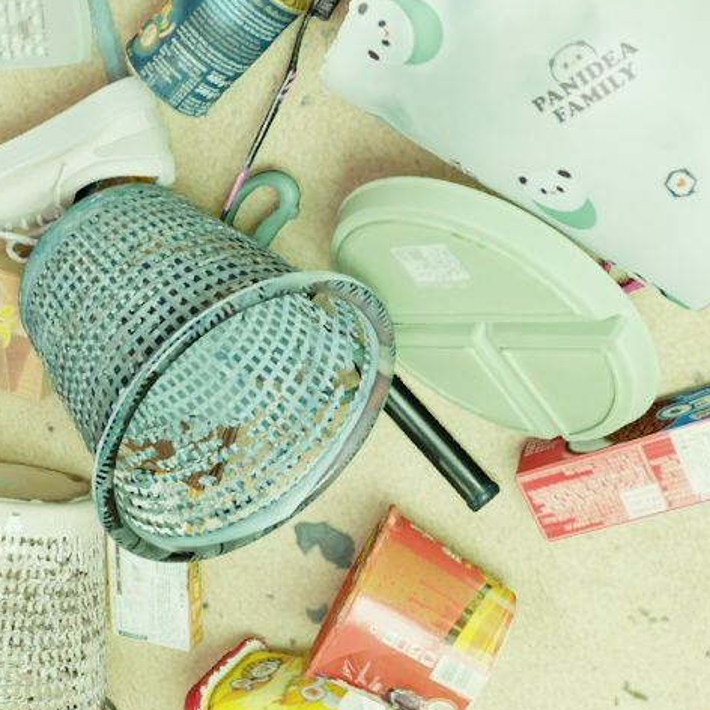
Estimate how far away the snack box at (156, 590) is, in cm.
111.0
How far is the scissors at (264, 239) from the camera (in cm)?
99.1
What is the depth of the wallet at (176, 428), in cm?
105.9
